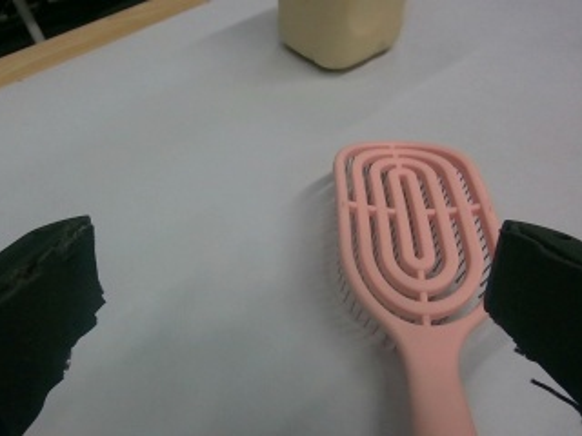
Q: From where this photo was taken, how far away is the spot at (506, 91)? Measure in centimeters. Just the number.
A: 30.6
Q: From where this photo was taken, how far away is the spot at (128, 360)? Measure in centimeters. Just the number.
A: 18.1
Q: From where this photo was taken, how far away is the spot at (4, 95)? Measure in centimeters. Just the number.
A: 31.0
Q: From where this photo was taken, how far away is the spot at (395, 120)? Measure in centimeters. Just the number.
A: 28.6
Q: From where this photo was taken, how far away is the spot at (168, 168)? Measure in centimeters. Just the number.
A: 25.8
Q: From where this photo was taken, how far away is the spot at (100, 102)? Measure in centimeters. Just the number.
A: 30.3
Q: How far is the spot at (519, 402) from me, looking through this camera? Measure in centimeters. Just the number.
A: 17.5
